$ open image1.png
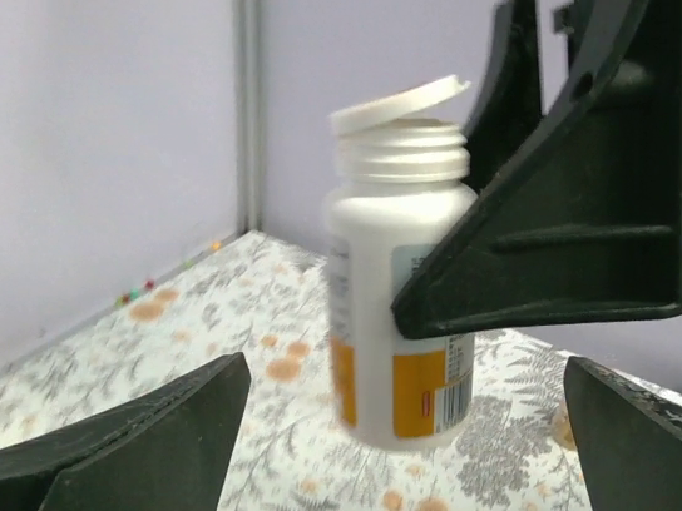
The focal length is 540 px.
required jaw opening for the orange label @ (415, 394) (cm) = 1.3
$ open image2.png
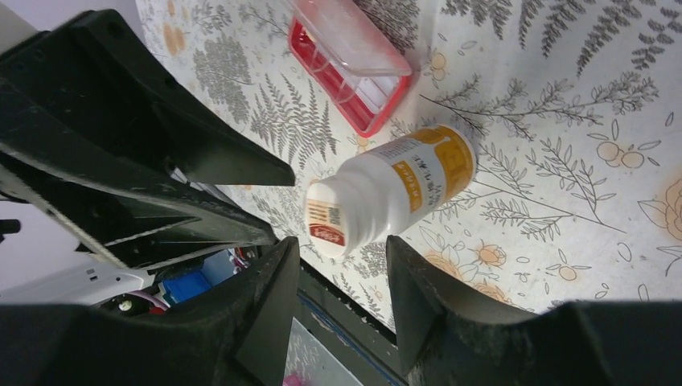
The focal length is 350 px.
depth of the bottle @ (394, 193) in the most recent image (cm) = 17.4
